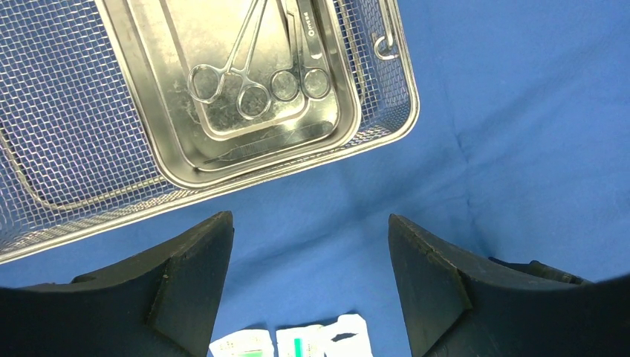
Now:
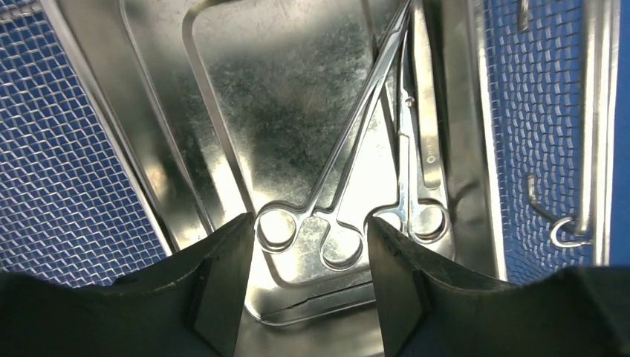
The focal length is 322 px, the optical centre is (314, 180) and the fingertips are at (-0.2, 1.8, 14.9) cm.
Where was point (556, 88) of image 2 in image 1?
out of view
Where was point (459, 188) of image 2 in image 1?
[332, 54]
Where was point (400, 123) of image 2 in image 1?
[286, 5]
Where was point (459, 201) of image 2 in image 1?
[334, 64]
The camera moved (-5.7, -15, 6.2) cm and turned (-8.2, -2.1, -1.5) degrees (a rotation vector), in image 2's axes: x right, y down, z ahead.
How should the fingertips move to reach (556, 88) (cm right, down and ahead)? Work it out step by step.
Same point in image 1: out of view, so can't triangulate
Estimated depth: about 14.4 cm
Right of the camera: about 11.0 cm
Down from the camera: about -4.2 cm
Offset = (right, down, depth) - fingertips = (11.0, -4.2, 14.4) - (-0.2, 1.8, 14.9) = (11.2, -6.0, -0.5) cm
Between the fingers? no
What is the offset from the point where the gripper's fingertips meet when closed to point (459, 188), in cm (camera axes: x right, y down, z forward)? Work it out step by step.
Same point in image 1: (332, 54)
Lens distortion: small
With the camera's turn undone = (332, 54) rotated by (8.2, 2.1, 1.5) degrees = (350, -2)
Parallax in y = -2 - 188 = -190 px
Pixels from centre = -2 - 180 = -182 px
Depth = (focal length * move down - pixels from centre * move ahead) / parallax = (322 * (-15) - (-182) * 6.2) / (-190) = (-4830 - (-1128.4)) / (-190) = -3701.6 / (-190) = 19.5 cm
Right of the camera = (x - centre x) * depth / focal length = (459 - 314) * 19.5 / 322 = 8.8 cm
Down from the camera = (y - centre y) * depth / focal length = (188 - 180) * 19.5 / 322 = 0.5 cm
Offset = (right, down, depth) - fingertips = (8.8, 0.5, 19.5) - (-0.2, 1.8, 14.9) = (9.0, -1.3, 4.6) cm
Between the fingers? no
